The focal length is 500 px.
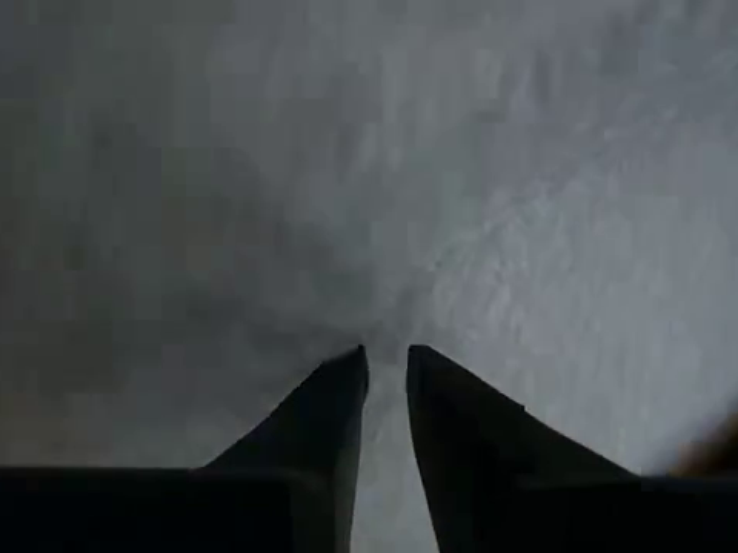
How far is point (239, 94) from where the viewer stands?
0.244ft

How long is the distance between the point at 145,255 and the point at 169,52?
1.20 inches

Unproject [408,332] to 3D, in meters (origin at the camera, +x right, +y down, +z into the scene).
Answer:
(0.009, 0.013, 0.115)

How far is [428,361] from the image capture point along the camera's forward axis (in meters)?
0.095

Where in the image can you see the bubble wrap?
(378, 334)

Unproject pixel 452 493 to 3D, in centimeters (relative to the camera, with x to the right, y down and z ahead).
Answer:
(1.3, 3.4, 7.8)

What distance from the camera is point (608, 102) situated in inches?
4.61

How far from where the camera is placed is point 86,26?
0.198 feet

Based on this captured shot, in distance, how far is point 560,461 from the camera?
6.1cm

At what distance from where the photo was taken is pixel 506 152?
0.353ft

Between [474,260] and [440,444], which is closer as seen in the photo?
[440,444]

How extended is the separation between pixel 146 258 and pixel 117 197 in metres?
0.011

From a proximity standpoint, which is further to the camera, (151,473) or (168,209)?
(168,209)

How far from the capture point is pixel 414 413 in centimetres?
9.8

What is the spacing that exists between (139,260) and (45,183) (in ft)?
0.056

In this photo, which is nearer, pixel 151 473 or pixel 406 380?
pixel 151 473

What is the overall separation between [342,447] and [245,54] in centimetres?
5.7

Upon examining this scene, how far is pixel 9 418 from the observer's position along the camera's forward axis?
0.077 meters
